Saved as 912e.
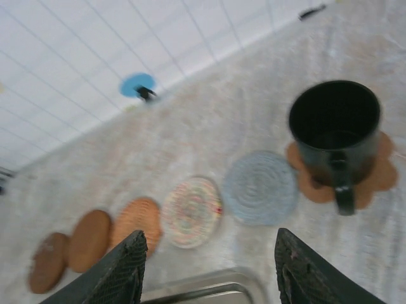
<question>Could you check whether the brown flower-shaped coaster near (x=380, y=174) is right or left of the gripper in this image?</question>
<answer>right</answer>
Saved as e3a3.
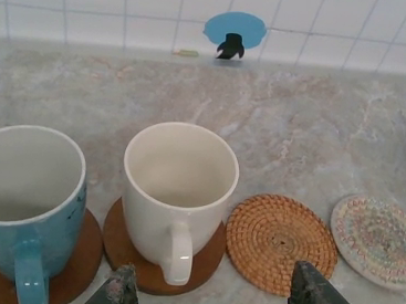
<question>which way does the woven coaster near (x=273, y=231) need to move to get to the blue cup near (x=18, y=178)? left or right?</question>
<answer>left</answer>
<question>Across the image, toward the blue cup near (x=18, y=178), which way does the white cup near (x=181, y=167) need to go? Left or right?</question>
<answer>left</answer>
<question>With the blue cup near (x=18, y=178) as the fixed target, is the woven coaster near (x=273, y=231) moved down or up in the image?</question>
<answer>up</answer>
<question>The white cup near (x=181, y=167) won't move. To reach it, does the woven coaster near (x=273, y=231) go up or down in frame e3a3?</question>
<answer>up</answer>
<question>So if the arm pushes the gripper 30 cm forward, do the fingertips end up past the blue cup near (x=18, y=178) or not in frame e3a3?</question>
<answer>yes</answer>
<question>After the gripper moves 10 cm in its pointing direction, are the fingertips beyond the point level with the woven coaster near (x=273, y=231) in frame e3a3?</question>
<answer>no</answer>
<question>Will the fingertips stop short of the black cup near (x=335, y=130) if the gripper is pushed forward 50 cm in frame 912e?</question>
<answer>no</answer>
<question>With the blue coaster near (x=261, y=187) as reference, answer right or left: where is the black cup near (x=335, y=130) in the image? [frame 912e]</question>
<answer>right</answer>
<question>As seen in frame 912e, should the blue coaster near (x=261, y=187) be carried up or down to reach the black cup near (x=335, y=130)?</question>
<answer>up</answer>
